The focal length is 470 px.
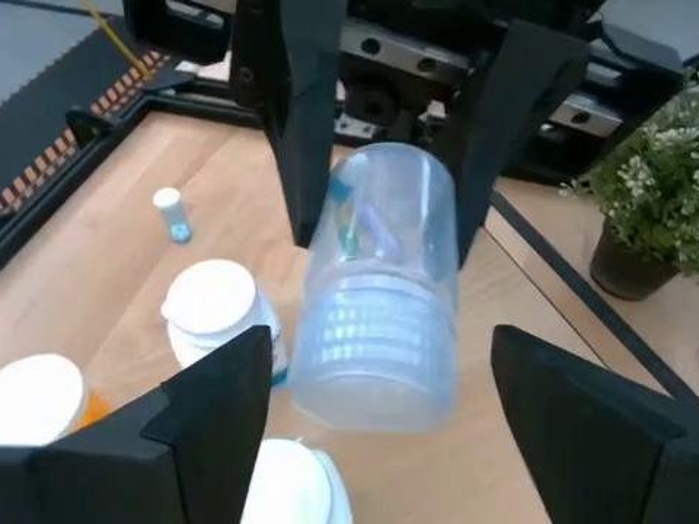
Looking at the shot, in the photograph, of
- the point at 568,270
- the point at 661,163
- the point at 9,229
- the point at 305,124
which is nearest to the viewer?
the point at 305,124

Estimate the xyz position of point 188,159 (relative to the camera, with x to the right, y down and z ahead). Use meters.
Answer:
(-0.212, -0.135, 0.613)

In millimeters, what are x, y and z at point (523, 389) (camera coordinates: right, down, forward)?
(33, 24, 90)

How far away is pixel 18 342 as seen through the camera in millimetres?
445

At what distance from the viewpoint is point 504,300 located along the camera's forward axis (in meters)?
0.306

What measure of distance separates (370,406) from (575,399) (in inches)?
1.51

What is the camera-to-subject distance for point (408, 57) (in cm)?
16.3

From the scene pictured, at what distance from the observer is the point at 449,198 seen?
11.9 cm

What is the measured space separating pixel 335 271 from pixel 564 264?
220mm

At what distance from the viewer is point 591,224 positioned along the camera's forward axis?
1.784 ft

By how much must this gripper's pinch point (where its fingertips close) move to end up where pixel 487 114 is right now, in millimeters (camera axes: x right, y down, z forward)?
(34, -64, 32)

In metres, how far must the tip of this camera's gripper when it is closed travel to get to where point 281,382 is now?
0.165

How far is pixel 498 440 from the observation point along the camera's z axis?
252 mm

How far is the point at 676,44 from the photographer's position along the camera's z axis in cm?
241.1

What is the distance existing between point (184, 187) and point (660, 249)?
0.502 m

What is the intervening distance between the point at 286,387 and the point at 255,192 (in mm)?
353

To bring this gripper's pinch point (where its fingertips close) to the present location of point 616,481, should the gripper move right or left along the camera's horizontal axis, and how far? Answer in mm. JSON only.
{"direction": "right", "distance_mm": 30}

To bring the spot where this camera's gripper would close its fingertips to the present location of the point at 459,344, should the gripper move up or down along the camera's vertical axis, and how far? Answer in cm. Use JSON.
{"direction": "down", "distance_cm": 3.0}

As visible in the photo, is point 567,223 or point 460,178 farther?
point 567,223

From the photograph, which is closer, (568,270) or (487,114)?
(487,114)

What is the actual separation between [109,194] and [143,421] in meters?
0.584

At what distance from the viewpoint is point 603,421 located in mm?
67

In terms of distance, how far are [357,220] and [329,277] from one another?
1.6 cm

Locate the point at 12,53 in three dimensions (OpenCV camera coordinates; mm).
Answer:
(-1812, -1122, 2462)

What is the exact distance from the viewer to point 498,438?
0.253m

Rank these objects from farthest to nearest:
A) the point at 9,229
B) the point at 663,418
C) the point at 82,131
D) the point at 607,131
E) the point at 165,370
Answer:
the point at 82,131
the point at 9,229
the point at 165,370
the point at 607,131
the point at 663,418

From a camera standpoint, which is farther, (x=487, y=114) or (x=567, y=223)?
(x=567, y=223)
